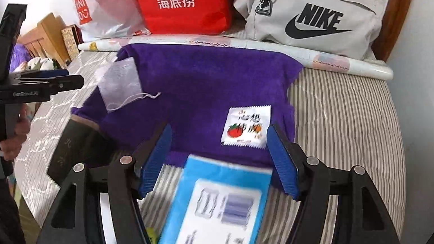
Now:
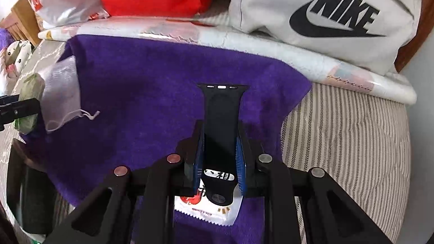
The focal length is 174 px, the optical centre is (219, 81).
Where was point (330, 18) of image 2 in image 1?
[310, 24]
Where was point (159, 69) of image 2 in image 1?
[204, 63]
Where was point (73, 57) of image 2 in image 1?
[131, 58]
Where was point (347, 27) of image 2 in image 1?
[322, 28]
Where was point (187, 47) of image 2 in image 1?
[223, 49]
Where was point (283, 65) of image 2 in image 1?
[284, 56]
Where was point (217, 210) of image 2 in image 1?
[254, 137]
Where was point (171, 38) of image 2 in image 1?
[211, 44]
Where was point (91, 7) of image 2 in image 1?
[135, 25]
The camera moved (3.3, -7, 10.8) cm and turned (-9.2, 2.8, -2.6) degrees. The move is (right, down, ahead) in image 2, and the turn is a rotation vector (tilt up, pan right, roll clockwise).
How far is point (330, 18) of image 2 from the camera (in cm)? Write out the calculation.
Same point in image 1: (310, 24)
Lens distortion: too large to triangulate
Estimated depth ≈ 16.2 cm
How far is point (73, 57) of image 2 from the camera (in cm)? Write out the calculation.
Same point in image 1: (131, 58)
Lens distortion: too large to triangulate
Estimated depth ≈ 19.8 cm
